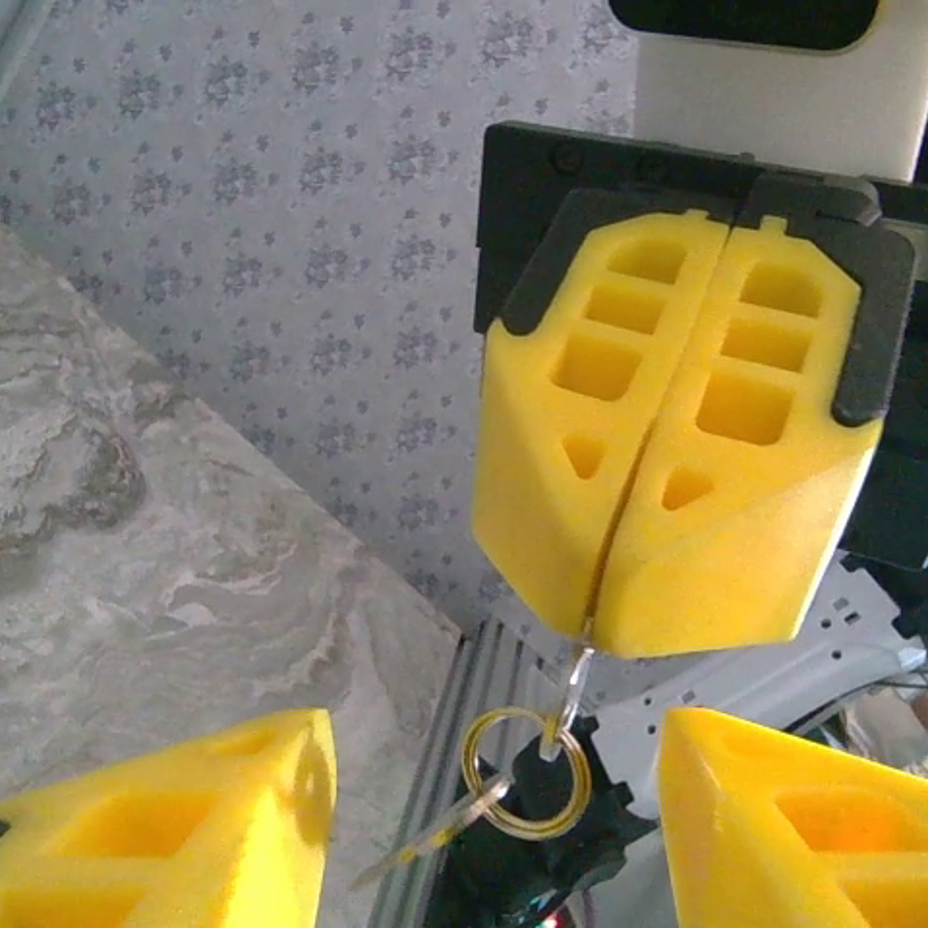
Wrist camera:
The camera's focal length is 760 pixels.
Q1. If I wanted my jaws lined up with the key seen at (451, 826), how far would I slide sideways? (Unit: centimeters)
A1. 1.8 centimeters to the left

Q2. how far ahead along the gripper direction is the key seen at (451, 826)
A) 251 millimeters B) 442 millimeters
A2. A

